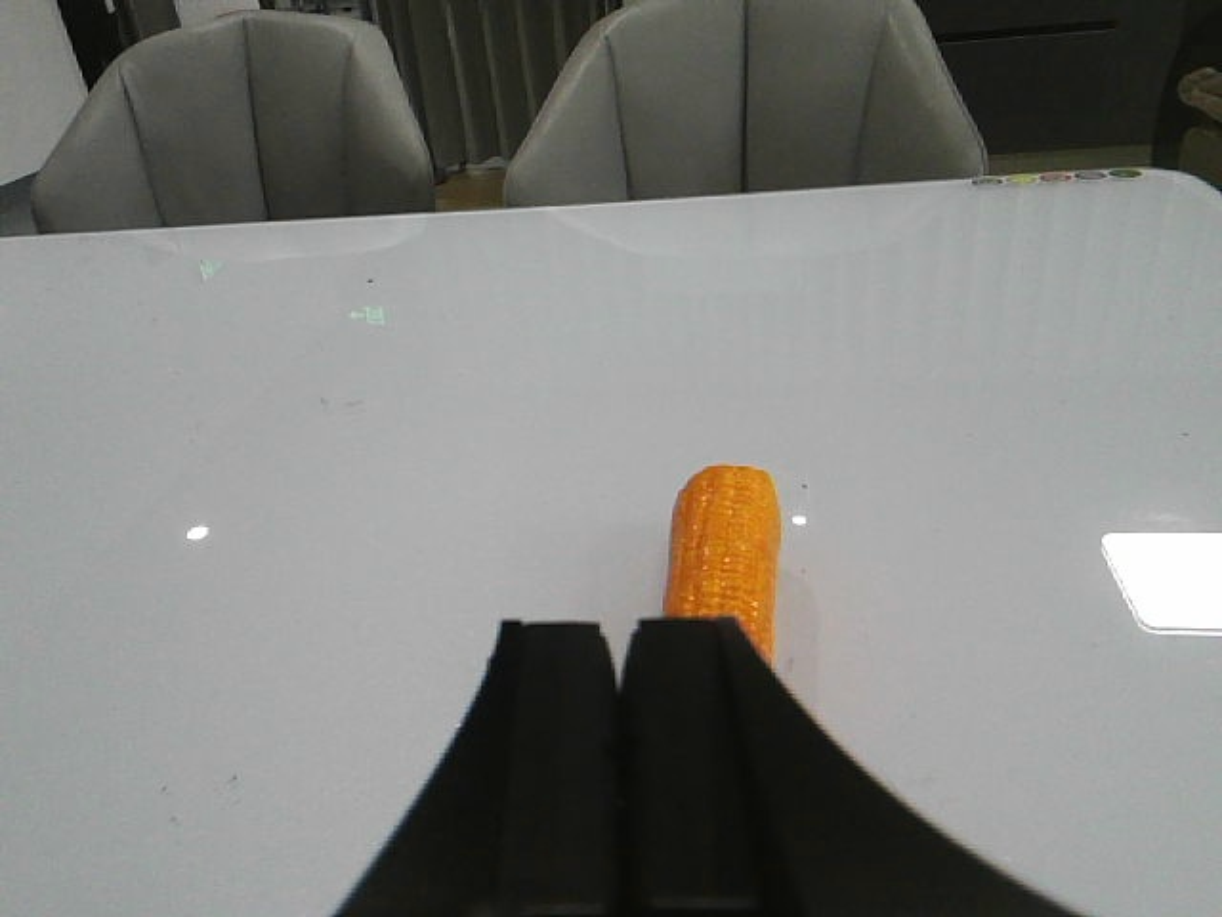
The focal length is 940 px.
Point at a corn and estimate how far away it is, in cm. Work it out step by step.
Pixel: (728, 545)
Endpoints: (671, 559), (777, 565)
Apparent span = sqrt((777 - 671)^2 + (565 - 559)^2) = 106 px
Actual span: about 3.9 cm
Depth = focal length * actual span / apparent span = 940 * 3.9 / 106 = 34.6 cm
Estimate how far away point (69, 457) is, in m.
0.540
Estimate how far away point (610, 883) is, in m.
0.076
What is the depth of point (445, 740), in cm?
33.0
